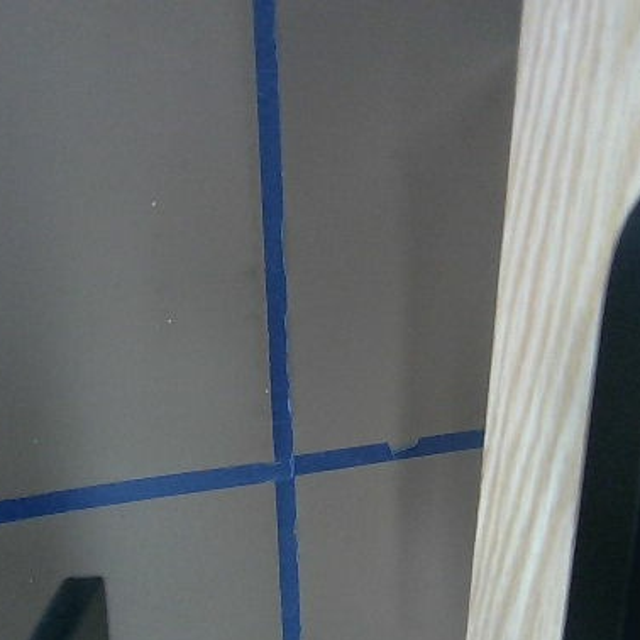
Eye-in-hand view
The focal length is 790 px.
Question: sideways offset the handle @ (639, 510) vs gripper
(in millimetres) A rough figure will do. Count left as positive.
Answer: -41

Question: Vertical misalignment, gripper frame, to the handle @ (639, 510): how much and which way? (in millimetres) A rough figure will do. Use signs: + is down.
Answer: -31

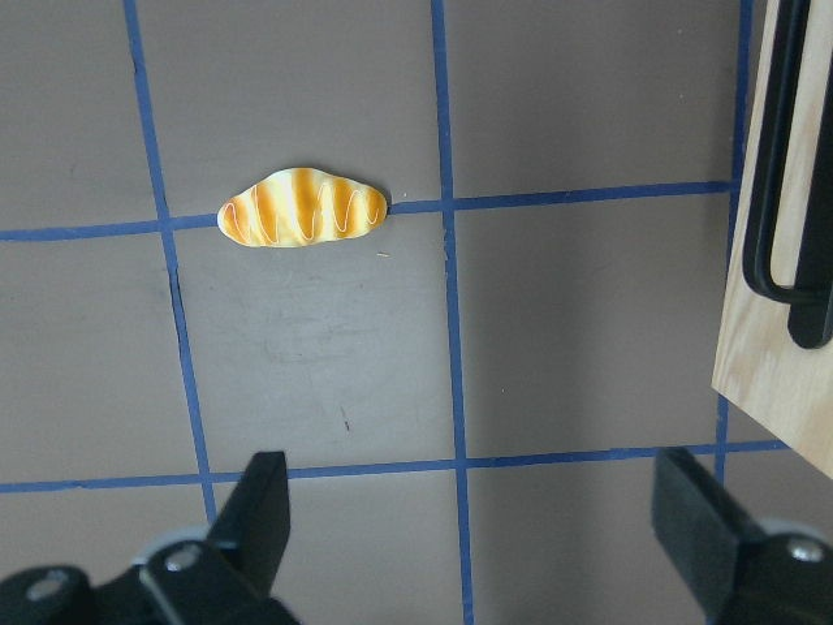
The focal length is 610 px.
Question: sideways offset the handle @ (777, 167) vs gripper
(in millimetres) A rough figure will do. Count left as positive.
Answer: -146

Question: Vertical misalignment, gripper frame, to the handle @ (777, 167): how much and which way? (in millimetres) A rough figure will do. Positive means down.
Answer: -78

